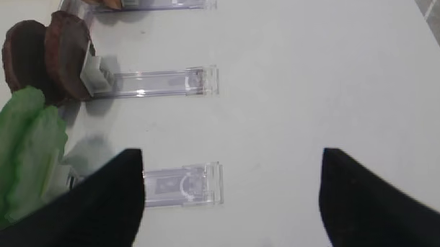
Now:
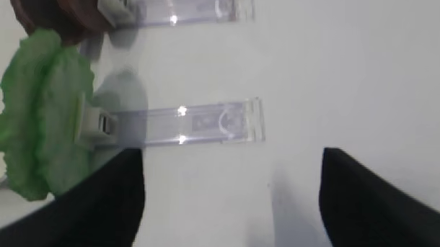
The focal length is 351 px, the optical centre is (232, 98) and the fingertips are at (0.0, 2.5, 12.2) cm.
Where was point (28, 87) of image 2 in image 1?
[13, 133]
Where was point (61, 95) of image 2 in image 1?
[38, 147]
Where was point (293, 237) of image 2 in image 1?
out of view
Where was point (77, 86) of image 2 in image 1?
[52, 143]
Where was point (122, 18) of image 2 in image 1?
[101, 88]
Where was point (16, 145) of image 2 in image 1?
out of view
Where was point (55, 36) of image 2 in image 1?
[41, 95]
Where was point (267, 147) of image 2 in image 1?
[225, 210]
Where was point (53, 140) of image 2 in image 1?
[24, 186]
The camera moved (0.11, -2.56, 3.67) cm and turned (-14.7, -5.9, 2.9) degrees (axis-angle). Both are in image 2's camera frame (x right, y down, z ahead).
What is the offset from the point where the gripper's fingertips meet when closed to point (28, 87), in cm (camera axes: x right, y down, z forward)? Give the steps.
Same point in image 1: (13, 133)
Lens distortion: small
Corrected for the turn = (13, 133) rotated by (14.7, 5.9, -2.9) degrees = (59, 53)
Shift in y = 53 - 87 = -34 px
Pixels from centre = 53 - 98 = -45 px
Depth = (focal length * move down - pixels from centre * move ahead) / shift = (351 * (-2.56) - (-45) * 3.67) / (-34) = (-898.56 - (-165.15)) / (-34) = -733.41 / (-34) = 21.6 cm
Right of the camera ≈ -12.4 cm
Down from the camera ≈ -0.6 cm
From the fingertips = (right, down, depth) - fingertips = (-12.4, -0.6, 21.6) - (0.0, 2.5, 12.2) = (-12.4, -3.1, 9.4) cm
Would the fingertips close on that exact spot? no
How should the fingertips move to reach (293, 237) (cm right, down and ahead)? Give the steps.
Same point in image 1: out of view, so can't triangulate
Depth by eye ≈ 26.9 cm
Right of the camera = (x - centre x) * depth / focal length = (293 - 232) * 26.9 / 351 = 4.7 cm
Down from the camera = (y - centre y) * depth / focal length = (237 - 98) * 26.9 / 351 = 10.7 cm
From the fingertips = (right, down, depth) - fingertips = (4.7, 10.7, 26.9) - (0.0, 2.5, 12.2) = (4.7, 8.2, 14.7) cm
Would the fingertips close on that exact spot? no
